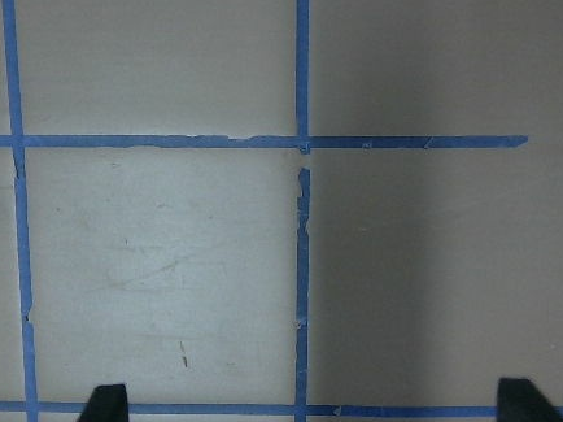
Input: How far do you reckon point <492, 375> is from point <155, 407> (centimetres)? Roughly is fine. Answer in JSON.
Output: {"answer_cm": 30}
Input: How far off is point <103, 121> from whoever took this picture (centimetres)? Roughly is fine. Answer in JSON.
Output: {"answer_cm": 50}
Input: Estimate the distance from the camera to point <212, 256>. Give it in centimetres. Roughly is fine. Answer in JSON.
Output: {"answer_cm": 52}
Input: What's the camera's distance to point <155, 407> (centimetres)? Roughly is fine. Answer in JSON.
Output: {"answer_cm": 55}
Input: Let me know the depth of point <122, 143>. Give it in centimetres. Roughly is fine. Answer in JSON.
Output: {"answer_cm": 50}
Input: Determine the distance from point <103, 121> to point <212, 256>. Give it in centimetres. Roughly is fine. Answer in JSON.
Output: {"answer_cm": 15}
Input: How far is point <492, 375> from where the picture was taken (centimetres)? Roughly is fine. Answer in JSON.
Output: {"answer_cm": 54}
Input: Let me check the distance from point <322, 74> to point <122, 143>. Give it in centimetres. Roughly is fine. Answer in JSON.
Output: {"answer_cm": 18}
